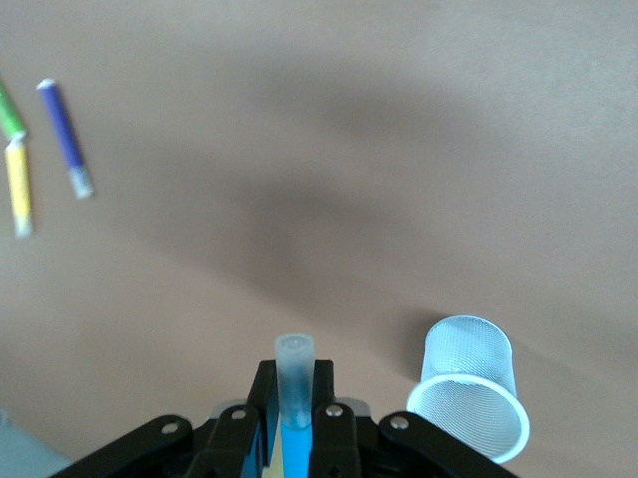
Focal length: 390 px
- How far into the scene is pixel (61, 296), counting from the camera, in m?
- Roughly 0.581 metres from the viewpoint.
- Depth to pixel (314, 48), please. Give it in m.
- 0.333 metres, roughly.
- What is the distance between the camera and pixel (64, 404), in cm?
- Its depth is about 69.3 centimetres.
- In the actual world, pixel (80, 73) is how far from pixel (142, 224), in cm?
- Looks like 17.8 centimetres.
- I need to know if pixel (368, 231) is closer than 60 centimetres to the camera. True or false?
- True
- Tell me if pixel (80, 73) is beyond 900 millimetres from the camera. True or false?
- False
